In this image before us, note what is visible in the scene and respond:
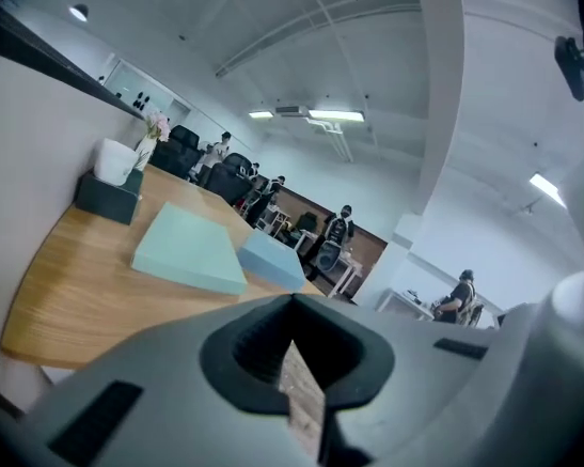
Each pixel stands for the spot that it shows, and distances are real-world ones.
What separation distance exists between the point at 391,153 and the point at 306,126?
202.8cm

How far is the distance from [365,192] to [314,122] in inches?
75.26

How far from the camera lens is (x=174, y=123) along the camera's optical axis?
13.279ft

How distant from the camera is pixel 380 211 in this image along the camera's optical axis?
3.156 metres

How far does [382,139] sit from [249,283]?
12.168 feet

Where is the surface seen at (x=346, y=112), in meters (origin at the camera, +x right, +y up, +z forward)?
(0.919, 1.979, 2.157)

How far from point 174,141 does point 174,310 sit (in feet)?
6.154

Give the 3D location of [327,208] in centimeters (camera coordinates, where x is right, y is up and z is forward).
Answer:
(85.5, 58.8, 380.6)

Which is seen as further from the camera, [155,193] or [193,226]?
[155,193]

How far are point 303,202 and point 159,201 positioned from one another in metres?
3.856

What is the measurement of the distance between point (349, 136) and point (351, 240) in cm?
248.1

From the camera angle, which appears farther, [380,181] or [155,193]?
[380,181]

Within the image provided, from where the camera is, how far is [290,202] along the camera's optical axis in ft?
14.523

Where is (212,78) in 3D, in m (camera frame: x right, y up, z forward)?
(-2.527, 4.826, 3.404)

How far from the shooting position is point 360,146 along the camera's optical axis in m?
3.407

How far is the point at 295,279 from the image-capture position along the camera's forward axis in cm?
51.8

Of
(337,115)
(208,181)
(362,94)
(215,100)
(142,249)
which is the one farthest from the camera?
(215,100)

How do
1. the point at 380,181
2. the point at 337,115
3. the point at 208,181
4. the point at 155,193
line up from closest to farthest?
the point at 155,193, the point at 208,181, the point at 337,115, the point at 380,181

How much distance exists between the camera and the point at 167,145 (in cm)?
128.6

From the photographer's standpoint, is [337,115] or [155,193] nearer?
[155,193]

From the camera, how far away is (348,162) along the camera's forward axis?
3697mm

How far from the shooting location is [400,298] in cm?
232.9

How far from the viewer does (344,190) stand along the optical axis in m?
3.658
